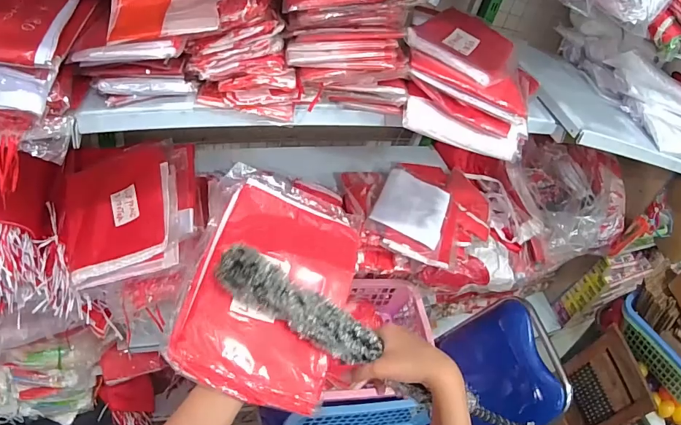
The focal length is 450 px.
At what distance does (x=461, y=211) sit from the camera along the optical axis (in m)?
1.042

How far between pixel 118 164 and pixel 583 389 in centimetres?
156.1

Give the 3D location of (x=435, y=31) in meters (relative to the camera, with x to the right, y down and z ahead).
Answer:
(0.166, -0.310, 0.717)

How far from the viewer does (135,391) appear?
1.143 metres

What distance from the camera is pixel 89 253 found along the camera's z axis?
2.312 ft

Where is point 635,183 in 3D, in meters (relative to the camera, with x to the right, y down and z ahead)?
(1.122, -0.117, 1.433)

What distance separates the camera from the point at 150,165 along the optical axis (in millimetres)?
799

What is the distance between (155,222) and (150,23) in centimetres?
38.4

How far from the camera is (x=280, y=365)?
1.482 ft

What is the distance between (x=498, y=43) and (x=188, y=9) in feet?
1.838

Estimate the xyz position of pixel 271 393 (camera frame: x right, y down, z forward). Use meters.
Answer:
(-0.070, 0.188, 0.437)

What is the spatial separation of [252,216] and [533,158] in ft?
3.330

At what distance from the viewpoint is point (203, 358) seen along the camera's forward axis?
0.426 meters

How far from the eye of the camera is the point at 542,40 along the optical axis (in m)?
1.142

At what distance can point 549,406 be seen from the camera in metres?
0.869

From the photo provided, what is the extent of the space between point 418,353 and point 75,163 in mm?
786

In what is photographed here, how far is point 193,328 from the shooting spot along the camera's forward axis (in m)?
0.437

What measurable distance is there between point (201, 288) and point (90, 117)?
276 mm
